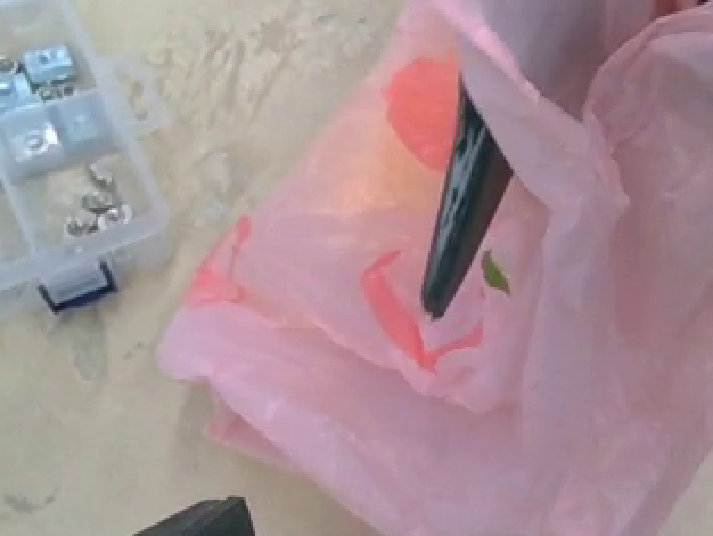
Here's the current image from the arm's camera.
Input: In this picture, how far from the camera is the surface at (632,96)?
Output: about 18.4 centimeters
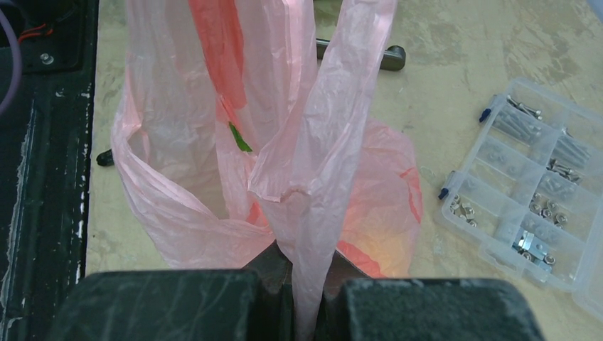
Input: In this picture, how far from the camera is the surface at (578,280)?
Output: about 29.4 centimeters
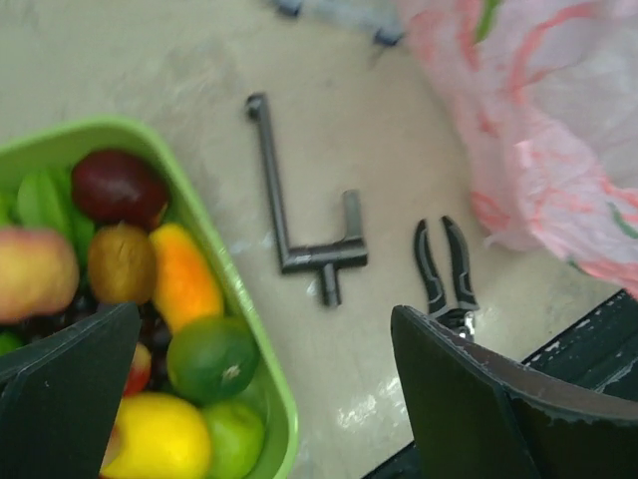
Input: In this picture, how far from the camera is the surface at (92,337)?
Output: about 10.5 centimeters
